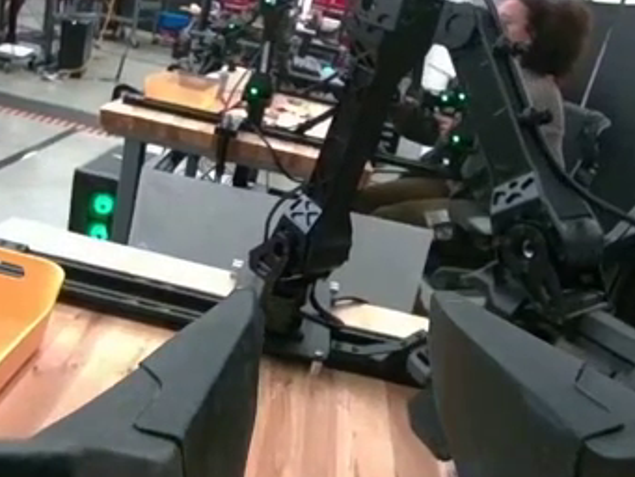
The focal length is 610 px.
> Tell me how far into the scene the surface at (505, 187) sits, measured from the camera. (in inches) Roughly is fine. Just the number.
19
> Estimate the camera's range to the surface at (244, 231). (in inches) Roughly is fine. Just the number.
63
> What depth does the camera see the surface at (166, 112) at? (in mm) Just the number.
1747
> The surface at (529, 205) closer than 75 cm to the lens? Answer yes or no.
Yes.
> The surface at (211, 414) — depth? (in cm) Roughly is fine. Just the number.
6
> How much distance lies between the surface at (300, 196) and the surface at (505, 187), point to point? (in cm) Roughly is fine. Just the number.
24
